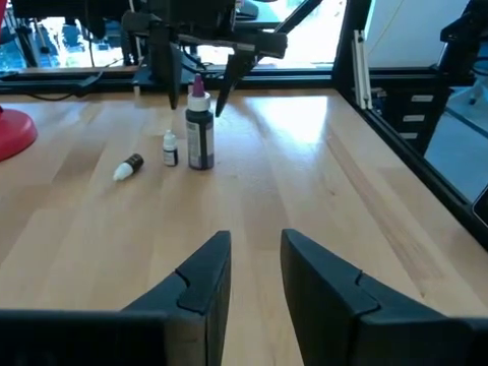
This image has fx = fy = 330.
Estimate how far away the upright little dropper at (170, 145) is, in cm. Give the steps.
Actual span ≈ 4.7 cm
Opposite edges: (170, 130), (170, 166)
Span in the image = 166 − 130 = 36 px
Depth = focal length × actual span ÷ span in the image = 330 × 4.7 ÷ 36 = 43.1 cm
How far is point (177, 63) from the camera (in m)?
0.375
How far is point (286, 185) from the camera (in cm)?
40.7
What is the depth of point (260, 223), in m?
0.352
